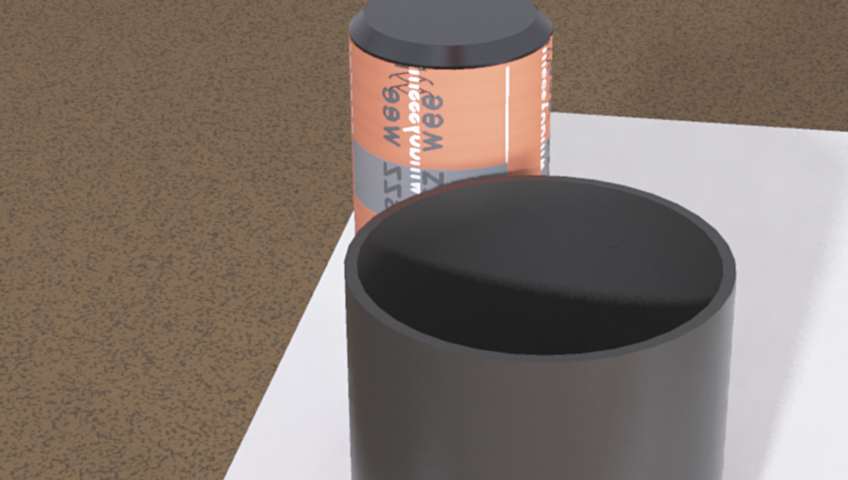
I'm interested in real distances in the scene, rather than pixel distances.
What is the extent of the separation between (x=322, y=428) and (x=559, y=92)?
100.4cm

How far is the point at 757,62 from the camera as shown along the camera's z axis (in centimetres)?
162.5

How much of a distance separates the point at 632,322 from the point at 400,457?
0.087m

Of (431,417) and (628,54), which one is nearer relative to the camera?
(431,417)

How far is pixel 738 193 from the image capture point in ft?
2.395

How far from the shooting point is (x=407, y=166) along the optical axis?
1.707 feet

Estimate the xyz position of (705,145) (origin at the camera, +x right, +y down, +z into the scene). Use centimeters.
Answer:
(10.6, -3.6, 76.6)

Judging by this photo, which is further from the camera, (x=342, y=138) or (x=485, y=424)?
(x=342, y=138)

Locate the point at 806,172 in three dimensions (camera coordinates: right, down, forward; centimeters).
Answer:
(14.1, -2.5, 74.5)

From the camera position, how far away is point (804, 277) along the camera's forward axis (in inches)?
26.55

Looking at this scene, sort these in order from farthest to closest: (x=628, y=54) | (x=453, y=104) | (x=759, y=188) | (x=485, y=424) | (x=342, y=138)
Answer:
(x=628, y=54) > (x=342, y=138) > (x=759, y=188) > (x=453, y=104) > (x=485, y=424)

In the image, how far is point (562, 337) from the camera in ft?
1.729

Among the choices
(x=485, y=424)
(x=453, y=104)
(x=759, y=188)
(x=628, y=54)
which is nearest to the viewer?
(x=485, y=424)

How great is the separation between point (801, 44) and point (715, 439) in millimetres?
1231

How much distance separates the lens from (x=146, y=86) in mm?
1596

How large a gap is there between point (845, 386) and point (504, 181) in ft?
0.536

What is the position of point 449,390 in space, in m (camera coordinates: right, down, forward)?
(0.006, 0.033, 0.439)

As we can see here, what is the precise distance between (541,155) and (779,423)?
0.408 feet

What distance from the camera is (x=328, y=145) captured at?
149.6 centimetres

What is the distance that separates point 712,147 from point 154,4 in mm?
1060

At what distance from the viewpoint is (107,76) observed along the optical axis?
1.615 m

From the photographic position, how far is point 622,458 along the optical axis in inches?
17.50
